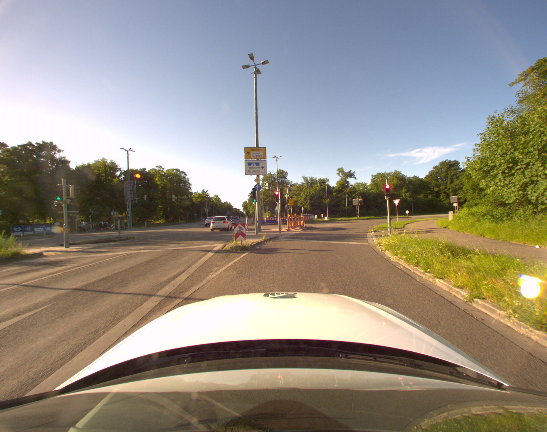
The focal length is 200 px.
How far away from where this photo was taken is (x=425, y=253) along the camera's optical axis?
569cm

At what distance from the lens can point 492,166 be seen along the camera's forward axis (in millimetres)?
10912

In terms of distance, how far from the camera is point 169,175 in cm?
6880

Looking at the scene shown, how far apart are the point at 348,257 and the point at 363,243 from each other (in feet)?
12.3

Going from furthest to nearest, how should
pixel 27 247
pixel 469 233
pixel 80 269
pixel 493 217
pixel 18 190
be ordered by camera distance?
1. pixel 18 190
2. pixel 493 217
3. pixel 469 233
4. pixel 27 247
5. pixel 80 269

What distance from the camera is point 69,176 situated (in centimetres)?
4267

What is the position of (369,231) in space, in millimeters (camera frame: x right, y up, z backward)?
(7196, -1291, -15985)

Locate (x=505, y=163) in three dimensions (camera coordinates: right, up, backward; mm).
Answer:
(10242, 2262, -9191)

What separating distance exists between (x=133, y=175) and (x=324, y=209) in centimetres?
5682

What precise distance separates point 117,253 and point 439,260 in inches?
434

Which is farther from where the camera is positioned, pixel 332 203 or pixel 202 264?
pixel 332 203

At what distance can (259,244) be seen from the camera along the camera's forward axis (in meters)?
9.90

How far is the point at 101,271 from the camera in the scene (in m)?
5.81

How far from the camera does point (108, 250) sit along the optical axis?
9.50 m

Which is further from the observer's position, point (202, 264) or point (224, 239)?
point (224, 239)

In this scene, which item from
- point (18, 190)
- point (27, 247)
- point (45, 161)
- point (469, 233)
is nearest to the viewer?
point (27, 247)

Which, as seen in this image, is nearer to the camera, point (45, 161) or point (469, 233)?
point (469, 233)

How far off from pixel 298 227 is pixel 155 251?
44.0 ft

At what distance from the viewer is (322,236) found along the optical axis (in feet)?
42.7

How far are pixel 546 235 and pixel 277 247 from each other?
9.58m

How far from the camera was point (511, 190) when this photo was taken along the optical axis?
395 inches

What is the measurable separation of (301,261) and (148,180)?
65.7 meters

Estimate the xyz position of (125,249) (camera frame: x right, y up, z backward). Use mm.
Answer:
(-7359, -1645, -9936)
